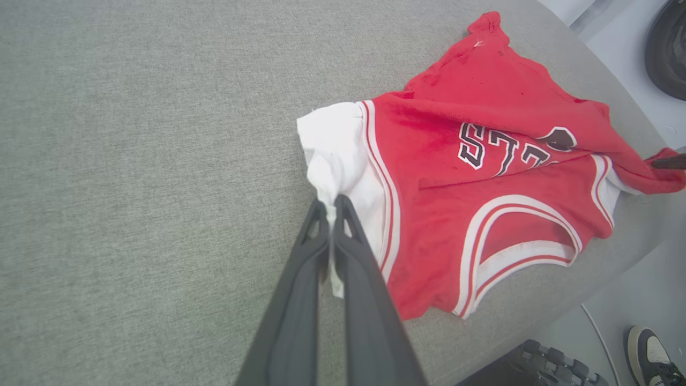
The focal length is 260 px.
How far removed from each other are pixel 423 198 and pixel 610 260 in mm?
239

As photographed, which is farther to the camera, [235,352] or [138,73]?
[138,73]

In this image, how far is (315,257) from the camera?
73 mm

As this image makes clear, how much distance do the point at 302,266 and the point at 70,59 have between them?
0.273 m

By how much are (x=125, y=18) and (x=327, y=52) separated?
18.9cm

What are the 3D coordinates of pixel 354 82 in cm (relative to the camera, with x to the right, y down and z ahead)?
(1.3, -9.9, 25.2)

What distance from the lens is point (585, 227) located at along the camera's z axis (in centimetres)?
25.7

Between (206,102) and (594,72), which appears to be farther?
(594,72)

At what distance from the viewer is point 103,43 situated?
211 millimetres

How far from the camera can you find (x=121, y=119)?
0.606ft

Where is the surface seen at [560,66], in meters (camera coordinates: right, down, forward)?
(0.334, -0.180, 0.382)

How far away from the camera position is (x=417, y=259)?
195 millimetres

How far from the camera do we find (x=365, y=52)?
276mm

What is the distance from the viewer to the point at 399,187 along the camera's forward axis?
0.672 ft

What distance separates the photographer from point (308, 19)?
28.1 centimetres

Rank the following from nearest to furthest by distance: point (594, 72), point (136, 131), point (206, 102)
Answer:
point (136, 131), point (206, 102), point (594, 72)

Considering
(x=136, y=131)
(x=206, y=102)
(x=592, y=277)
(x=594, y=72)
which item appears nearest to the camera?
(x=136, y=131)

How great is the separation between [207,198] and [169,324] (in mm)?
78

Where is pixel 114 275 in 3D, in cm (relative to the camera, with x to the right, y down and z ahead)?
(-13.4, 5.4, 14.9)

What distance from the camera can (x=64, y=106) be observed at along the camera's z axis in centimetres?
17.9

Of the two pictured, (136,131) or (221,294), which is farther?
(136,131)

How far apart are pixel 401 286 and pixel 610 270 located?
25.6cm

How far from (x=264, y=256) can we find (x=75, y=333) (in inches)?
4.32
